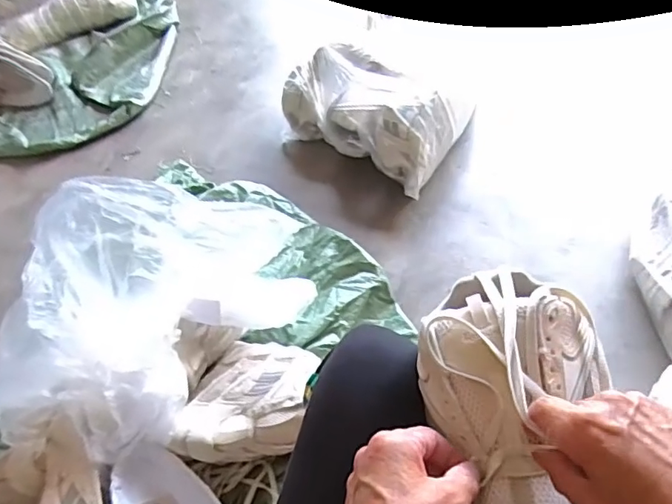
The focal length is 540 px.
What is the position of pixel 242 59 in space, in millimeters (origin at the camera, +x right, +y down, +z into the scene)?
(-286, -594, 1686)

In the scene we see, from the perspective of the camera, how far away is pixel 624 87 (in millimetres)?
1266

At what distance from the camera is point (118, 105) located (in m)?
1.55

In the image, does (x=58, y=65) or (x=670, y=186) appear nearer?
(x=670, y=186)

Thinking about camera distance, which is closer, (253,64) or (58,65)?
(253,64)

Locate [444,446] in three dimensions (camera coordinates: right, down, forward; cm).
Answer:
(7.0, 12.5, 34.1)

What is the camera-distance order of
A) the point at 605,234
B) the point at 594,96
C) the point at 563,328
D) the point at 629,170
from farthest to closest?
1. the point at 594,96
2. the point at 629,170
3. the point at 605,234
4. the point at 563,328

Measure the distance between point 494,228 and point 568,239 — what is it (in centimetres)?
14.3

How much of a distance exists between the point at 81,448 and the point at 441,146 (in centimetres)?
82.7

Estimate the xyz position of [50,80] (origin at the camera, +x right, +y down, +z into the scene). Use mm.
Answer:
(-890, -538, 1757)

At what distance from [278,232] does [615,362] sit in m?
0.58

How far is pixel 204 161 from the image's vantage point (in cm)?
140.7

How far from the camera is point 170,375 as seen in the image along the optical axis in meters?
0.76

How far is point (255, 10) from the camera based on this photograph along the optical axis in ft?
6.26

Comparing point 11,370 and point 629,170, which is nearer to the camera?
point 11,370

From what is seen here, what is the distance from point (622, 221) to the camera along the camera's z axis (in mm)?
978

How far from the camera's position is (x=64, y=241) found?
2.646ft

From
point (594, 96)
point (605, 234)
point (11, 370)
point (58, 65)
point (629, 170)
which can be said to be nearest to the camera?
point (11, 370)

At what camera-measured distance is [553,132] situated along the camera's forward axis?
127.1cm

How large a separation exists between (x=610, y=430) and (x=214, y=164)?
1.25 metres

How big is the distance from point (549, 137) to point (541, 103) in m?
0.11

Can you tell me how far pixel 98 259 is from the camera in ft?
2.54
